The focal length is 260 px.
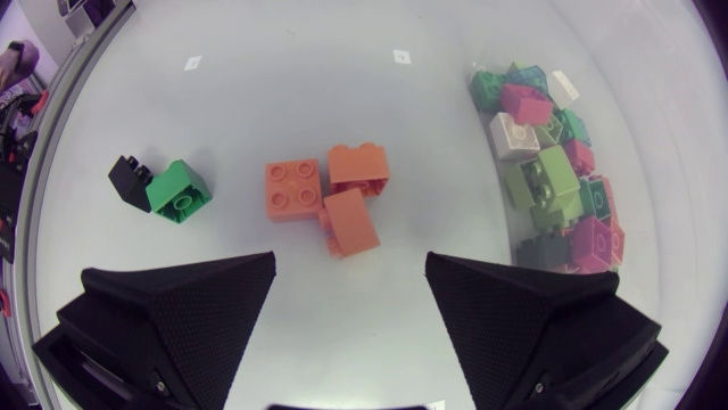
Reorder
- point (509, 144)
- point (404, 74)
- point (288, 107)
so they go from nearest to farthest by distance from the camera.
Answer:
point (509, 144) → point (288, 107) → point (404, 74)

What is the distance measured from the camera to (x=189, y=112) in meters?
0.173

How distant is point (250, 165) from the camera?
0.163 meters

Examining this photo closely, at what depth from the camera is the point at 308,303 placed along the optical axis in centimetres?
14.0

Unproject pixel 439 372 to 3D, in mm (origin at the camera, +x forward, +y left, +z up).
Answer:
(130, -55, -116)

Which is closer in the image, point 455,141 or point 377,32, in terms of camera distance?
point 455,141

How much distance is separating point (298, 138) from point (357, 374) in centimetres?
15.8

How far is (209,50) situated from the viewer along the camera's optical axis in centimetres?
19.7

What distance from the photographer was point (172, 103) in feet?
0.575

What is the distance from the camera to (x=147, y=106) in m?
0.173

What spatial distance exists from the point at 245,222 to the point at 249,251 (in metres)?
0.018

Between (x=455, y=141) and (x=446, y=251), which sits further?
(x=455, y=141)

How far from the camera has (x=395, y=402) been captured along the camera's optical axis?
122mm

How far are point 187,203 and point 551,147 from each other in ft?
0.714

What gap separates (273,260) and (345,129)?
0.356 feet

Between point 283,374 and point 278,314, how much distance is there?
39 mm

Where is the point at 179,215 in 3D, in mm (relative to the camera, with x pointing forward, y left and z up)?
(144, 116, -16)

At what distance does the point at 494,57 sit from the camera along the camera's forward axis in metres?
0.156

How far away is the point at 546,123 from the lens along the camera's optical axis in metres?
0.113

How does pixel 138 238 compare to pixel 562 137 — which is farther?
pixel 138 238

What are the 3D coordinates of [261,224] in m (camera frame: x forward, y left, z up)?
(0.152, 0.057, -0.020)

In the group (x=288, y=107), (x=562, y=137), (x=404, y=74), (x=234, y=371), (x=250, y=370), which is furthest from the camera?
(x=404, y=74)

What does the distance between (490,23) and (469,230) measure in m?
0.290
